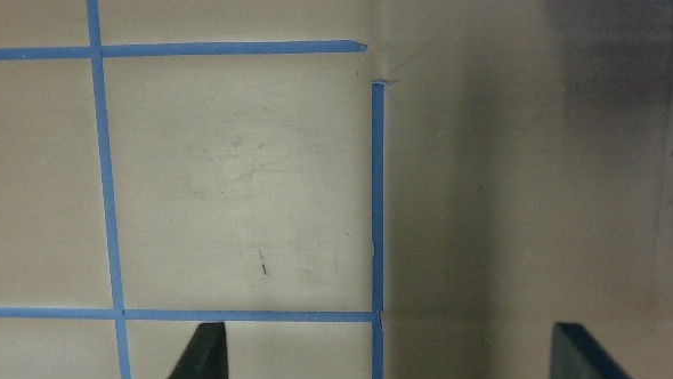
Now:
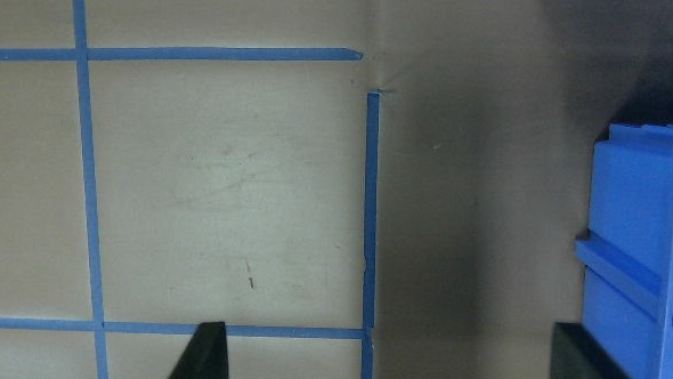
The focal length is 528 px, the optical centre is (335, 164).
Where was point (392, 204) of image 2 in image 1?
[399, 191]
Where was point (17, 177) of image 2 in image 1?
[37, 172]
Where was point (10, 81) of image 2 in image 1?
[28, 80]
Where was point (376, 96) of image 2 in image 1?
[381, 86]
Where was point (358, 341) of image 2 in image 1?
[369, 324]
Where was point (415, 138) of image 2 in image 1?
[420, 126]
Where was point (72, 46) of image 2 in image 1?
[87, 44]
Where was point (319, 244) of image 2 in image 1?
[329, 231]
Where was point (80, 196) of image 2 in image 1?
[98, 190]
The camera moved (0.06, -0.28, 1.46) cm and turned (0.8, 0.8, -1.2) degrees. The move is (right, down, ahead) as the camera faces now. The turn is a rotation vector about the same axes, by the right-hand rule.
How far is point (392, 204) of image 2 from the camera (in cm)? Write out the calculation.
In image 1: (399, 191)
Lens distortion: small
With the camera's turn undone = (399, 191) rotated by (-0.8, -0.8, 1.2) degrees = (391, 200)
Parallax in y = 200 - 204 = -4 px, too small to triangulate
Estimated depth ~ 44.7 cm
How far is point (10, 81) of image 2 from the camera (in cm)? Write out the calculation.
In image 1: (28, 80)
Lens distortion: small
With the camera's turn undone = (28, 80) rotated by (-0.8, -0.8, 1.2) degrees = (21, 80)
Parallax in x = 21 - 10 = 11 px
Pixels from centre = 21 - 335 = -314 px
Depth = (focal length * move right - pixels from centre * move ahead) / parallax = (528 * 0.06 - (-314) * 1.46) / 11 = (31.68 - (-458.44)) / 11 = 490.12 / 11 = 44.6 cm
